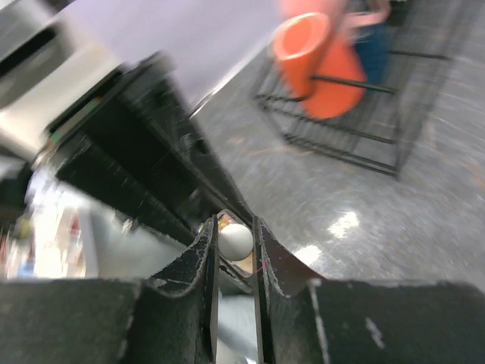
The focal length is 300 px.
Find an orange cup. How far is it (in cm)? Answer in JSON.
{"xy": [300, 45], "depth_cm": 30.8}
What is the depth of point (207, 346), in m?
0.072
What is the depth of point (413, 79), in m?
0.487
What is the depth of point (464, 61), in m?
0.460
